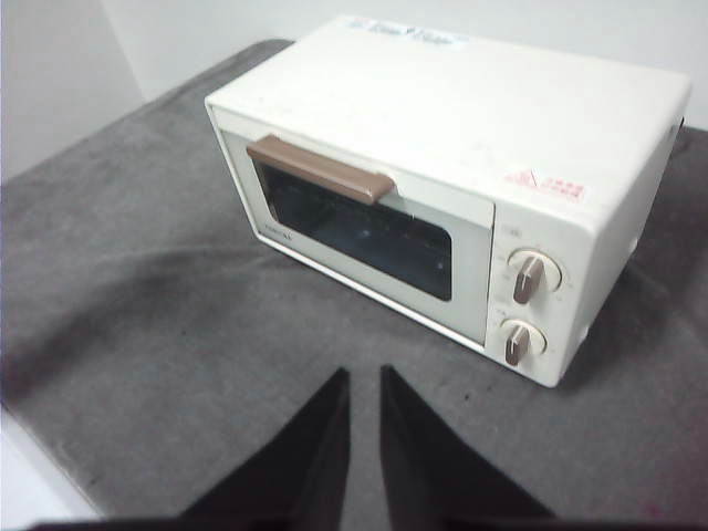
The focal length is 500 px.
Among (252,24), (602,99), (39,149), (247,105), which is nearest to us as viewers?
(602,99)

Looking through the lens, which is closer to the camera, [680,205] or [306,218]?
[306,218]

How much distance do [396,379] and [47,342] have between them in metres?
0.565

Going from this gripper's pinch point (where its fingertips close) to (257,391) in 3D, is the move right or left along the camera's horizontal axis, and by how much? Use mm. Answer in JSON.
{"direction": "left", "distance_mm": 101}

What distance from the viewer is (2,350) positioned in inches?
21.60

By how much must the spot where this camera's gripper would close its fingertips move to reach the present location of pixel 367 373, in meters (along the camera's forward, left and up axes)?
(0.350, -0.004, -0.075)

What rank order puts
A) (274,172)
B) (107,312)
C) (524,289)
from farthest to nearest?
1. (107,312)
2. (274,172)
3. (524,289)

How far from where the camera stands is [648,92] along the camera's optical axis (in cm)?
37.7

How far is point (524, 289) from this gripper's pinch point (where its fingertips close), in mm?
231

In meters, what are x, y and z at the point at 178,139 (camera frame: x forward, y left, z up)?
(0.820, 0.301, 0.203)

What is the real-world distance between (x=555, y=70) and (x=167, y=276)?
46.9cm

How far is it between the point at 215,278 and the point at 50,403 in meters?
0.203

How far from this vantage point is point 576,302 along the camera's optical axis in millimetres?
332

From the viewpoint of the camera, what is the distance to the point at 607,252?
1.120 feet

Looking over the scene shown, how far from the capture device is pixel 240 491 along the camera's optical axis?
72mm

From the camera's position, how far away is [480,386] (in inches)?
17.71

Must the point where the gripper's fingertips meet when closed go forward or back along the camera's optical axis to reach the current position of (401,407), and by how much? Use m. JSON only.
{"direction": "back", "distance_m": 0.025}

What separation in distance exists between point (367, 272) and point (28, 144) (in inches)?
47.12

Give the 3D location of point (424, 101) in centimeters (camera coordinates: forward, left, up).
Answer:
(40.9, -5.0, 13.3)

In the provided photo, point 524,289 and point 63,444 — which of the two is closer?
point 524,289

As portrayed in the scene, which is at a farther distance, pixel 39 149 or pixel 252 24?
pixel 39 149

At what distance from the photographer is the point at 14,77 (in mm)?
1186

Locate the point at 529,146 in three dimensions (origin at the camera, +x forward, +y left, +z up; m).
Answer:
(0.349, -0.116, 0.082)

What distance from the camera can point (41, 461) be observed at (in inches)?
17.74

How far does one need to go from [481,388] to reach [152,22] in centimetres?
119.7

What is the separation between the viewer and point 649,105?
0.365 meters

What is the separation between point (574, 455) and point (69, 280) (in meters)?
0.586
